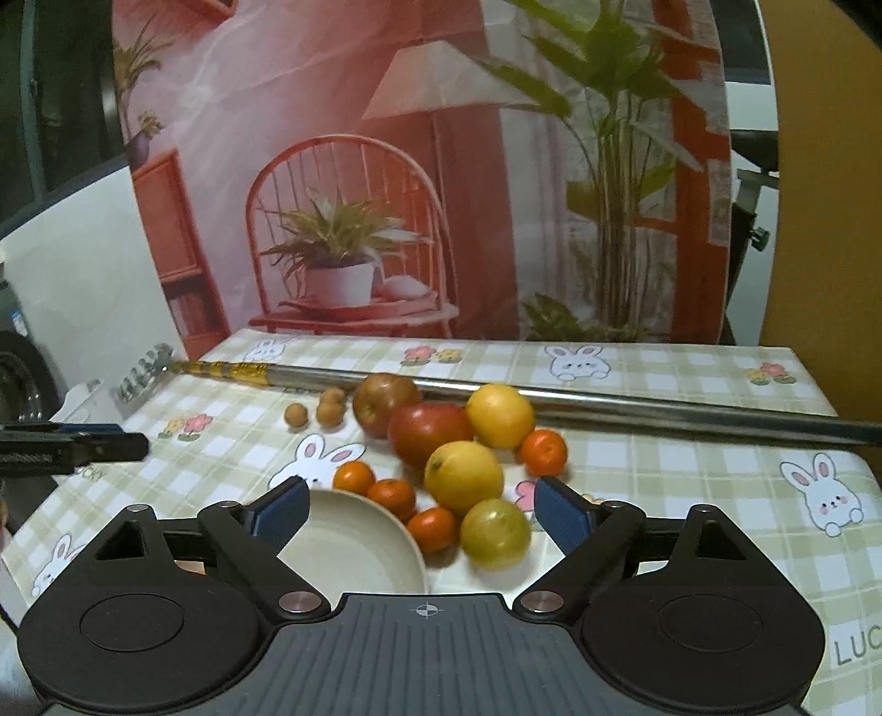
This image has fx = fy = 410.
What's the straight distance from the red apple seen at [430, 434] over to the cream plate seen at [353, 543]? Report lengths in m. Tell me briefly.
Around 0.102m, point to point.
The small orange seen at [433, 529] — how wide is it in reality? Report lengths in m. Tell me briefly.
Maybe 0.031m.
What is the true 3D distance from the yellow-green fruit seen at [495, 532] to the lemon seen at [463, 477]? Report lengths in m. Tell me briefly.
I'd say 0.047m.
In the actual world, the checked tablecloth seen at [689, 479] is how far from the small orange seen at [433, 529]? Report lengths in m. Tell me briefly.
About 0.216m, straight-line.
depth from camera for the cream plate seen at [353, 543]
Report lengths in m. Tell me briefly.
The camera is 0.284m from the cream plate seen at [353, 543].
